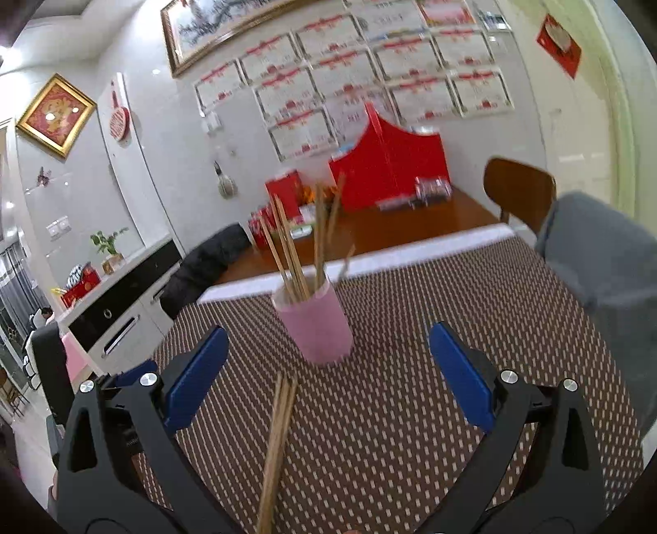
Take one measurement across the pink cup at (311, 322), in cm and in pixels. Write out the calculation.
Real span ~ 7.8 cm
Opposite edges: (288, 333), (342, 309)
Apparent span = sqrt((342 - 288)**2 + (333 - 309)**2) = 59 px
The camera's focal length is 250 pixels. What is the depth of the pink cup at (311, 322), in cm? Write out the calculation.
Depth = focal length * real span / apparent span = 250 * 7.8 / 59 = 33.1 cm
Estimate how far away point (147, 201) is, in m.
1.25
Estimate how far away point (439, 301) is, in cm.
36.1
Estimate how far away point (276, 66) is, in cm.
86.5
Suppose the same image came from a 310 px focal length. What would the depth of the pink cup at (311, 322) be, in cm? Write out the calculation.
Depth = focal length * real span / apparent span = 310 * 7.8 / 59 = 41.0 cm
